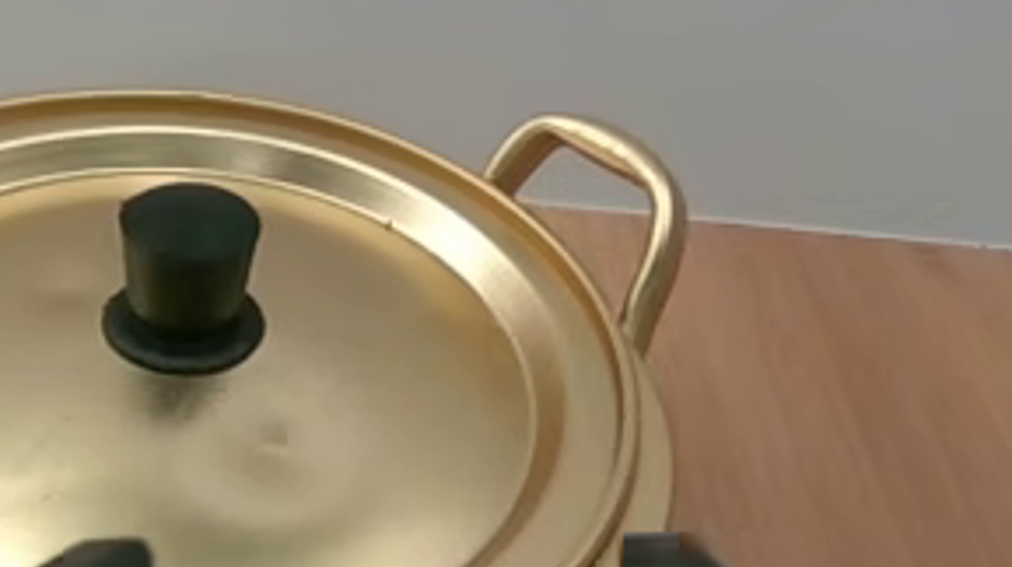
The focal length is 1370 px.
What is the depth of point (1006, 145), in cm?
45.0
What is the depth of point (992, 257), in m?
0.456
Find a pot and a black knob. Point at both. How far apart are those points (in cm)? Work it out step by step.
Pot: at (281, 348), depth ~ 23.7 cm
Black knob: at (180, 320), depth ~ 22.4 cm
Gap across the image ~ 1.5 cm
Depth gap = 23.7 - 22.4 = 1.3 cm
Total distance = sqrt(gap across the image**2 + depth gap**2) = sqrt(1.5**2 + 1.3**2) = 2.0 cm
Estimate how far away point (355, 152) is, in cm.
29.2
